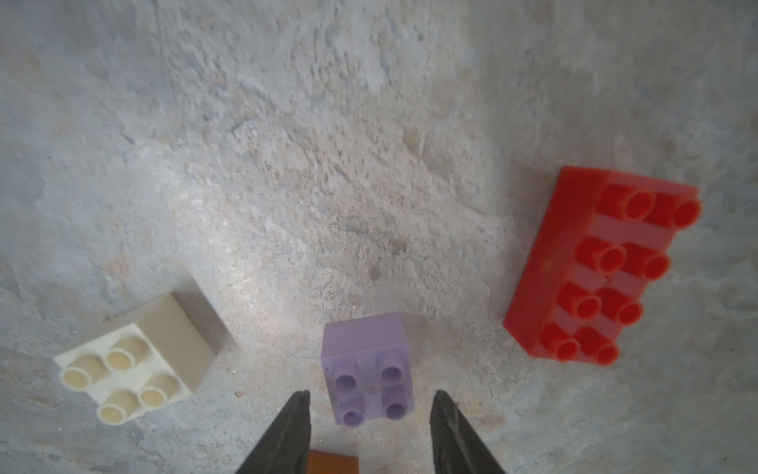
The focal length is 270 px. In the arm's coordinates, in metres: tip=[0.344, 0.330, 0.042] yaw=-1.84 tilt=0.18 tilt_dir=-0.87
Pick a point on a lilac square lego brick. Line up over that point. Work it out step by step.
Lilac square lego brick: at (365, 369)
Going straight down, the gripper lands at: (368, 397)
Offset right in the picture: about -0.001 m
Offset up in the picture: about 0.010 m
Picture right, in the arm's axes = (cos(yaw), sin(yaw)) = (cos(-1.84), sin(-1.84)) = (-0.266, -0.964)
Picture up, in the arm's axes = (-sin(yaw), cos(yaw)) = (0.964, -0.266)
Move = offset right * picture right + offset up * picture up = -0.001 * (-0.266, -0.964) + 0.010 * (0.964, -0.266) = (0.010, -0.002) m
New position = tip + move = (0.344, 0.330) + (0.010, -0.002) = (0.354, 0.328) m
Distance to move = sqrt(0.010^2 + (-0.002)^2) = 0.010 m
Lined up to begin with (within 0.02 m)? 0.010 < 0.02, so yes
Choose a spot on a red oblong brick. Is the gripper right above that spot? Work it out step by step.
Red oblong brick: at (598, 266)
Going straight down, the gripper lands at: (368, 397)
Offset right in the picture: about 0.074 m
Offset up in the picture: about 0.046 m
Picture right, in the arm's axes = (cos(yaw), sin(yaw)) = (cos(-1.84), sin(-1.84)) = (-0.266, -0.964)
Picture up, in the arm's axes = (-sin(yaw), cos(yaw)) = (0.964, -0.266)
Move = offset right * picture right + offset up * picture up = 0.074 * (-0.266, -0.964) + 0.046 * (0.964, -0.266) = (0.025, -0.084) m
New position = tip + move = (0.344, 0.330) + (0.025, -0.084) = (0.369, 0.246) m
Distance to move = sqrt(0.025^2 + (-0.084)^2) = 0.088 m
Lined up (within 0.02 m)? 0.088 >= 0.02, so no
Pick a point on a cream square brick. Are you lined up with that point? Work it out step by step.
Cream square brick: at (134, 361)
Going straight down, the gripper lands at: (368, 397)
Offset right in the picture: about -0.076 m
Offset up in the picture: about 0.019 m
Picture right, in the arm's axes = (cos(yaw), sin(yaw)) = (cos(-1.84), sin(-1.84)) = (-0.266, -0.964)
Picture up, in the arm's axes = (-sin(yaw), cos(yaw)) = (0.964, -0.266)
Move = offset right * picture right + offset up * picture up = -0.076 * (-0.266, -0.964) + 0.019 * (0.964, -0.266) = (0.039, 0.068) m
New position = tip + move = (0.344, 0.330) + (0.039, 0.068) = (0.383, 0.398) m
Distance to move = sqrt(0.039^2 + 0.068^2) = 0.078 m
Lined up (within 0.02 m)? 0.078 >= 0.02, so no
